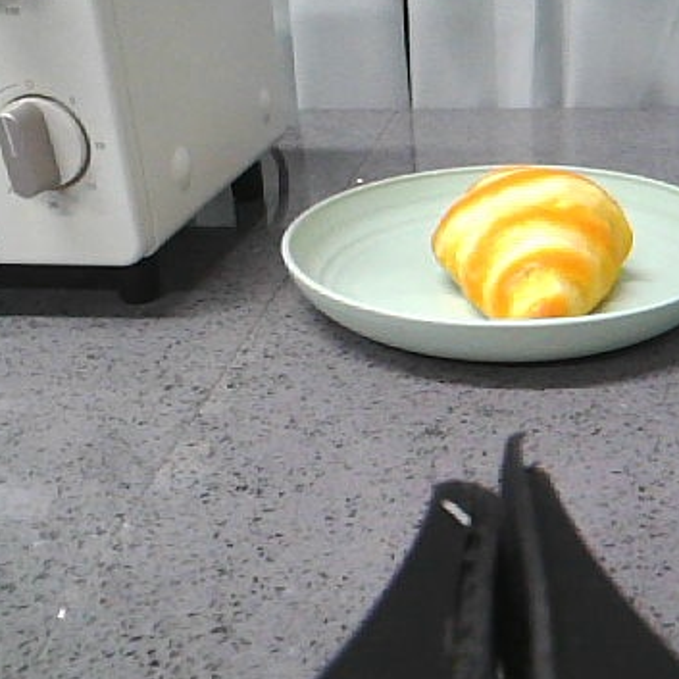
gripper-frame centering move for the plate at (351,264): left by 6.3 cm; down by 7.0 cm
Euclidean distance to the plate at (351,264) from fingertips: 32.8 cm
